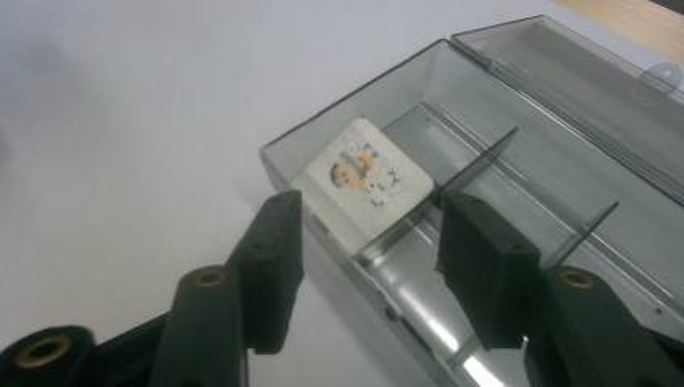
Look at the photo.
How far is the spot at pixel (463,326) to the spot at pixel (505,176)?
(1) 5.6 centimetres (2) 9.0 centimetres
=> 2
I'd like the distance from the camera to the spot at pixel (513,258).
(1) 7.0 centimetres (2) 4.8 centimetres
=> 1
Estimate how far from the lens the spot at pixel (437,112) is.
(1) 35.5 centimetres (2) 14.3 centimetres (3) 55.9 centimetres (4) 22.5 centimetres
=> 4
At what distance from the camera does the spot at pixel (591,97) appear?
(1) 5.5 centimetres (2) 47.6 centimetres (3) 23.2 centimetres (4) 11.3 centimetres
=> 3
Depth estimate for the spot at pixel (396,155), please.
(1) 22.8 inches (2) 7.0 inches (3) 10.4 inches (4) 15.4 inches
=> 2
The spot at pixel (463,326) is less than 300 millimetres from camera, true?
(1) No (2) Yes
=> 2
